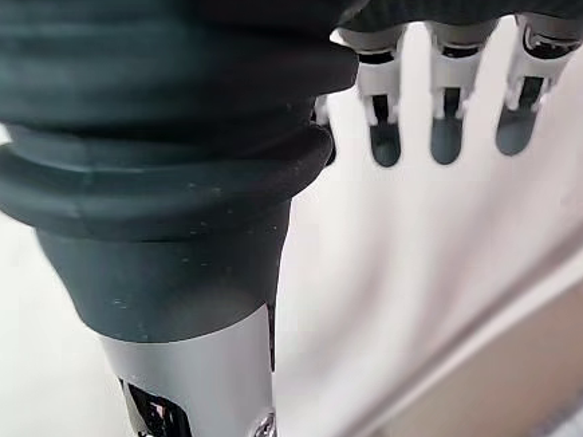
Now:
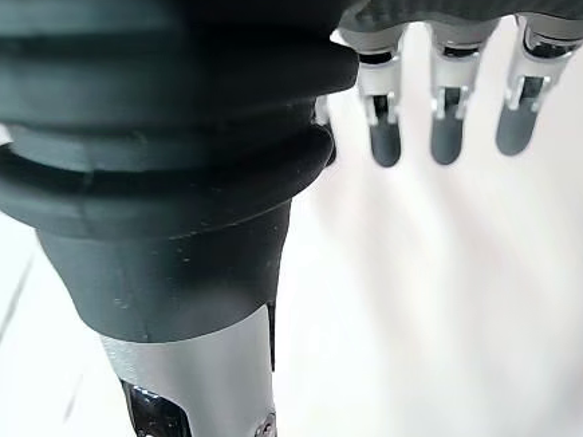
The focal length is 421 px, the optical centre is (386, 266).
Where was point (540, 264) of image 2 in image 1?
[310, 202]
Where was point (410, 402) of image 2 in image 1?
hidden
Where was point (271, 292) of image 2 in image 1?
on the gripper
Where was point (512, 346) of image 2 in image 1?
hidden
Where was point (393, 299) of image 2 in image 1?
hidden
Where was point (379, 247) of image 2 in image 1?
hidden
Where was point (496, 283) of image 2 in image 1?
hidden
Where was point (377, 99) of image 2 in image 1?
on the gripper
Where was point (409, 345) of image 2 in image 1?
hidden
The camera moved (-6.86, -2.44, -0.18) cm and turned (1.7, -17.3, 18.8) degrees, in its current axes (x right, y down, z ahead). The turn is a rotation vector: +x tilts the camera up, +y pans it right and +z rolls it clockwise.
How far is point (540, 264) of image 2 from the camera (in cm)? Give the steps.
In image 1: (310, 202)
Lens distortion: small
Without the rotation = (310, 202) rotated by (-1.7, 17.3, -18.8) degrees = (422, 222)
Shift in x = 422 - 540 = -118 px
Pixels from centre = 422 - 386 = 36 px
Depth = (focal length × move right - pixels from centre × move ahead) / shift = (421 × (-6.86) - 36 × (-0.18)) / (-118) = (-2888.06 - (-6.48)) / (-118) = -2881.58 / (-118) = 24.4 cm
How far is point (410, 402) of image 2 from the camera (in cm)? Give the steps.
In image 1: hidden, so can't triangulate
Depth ≈ 25.8 cm
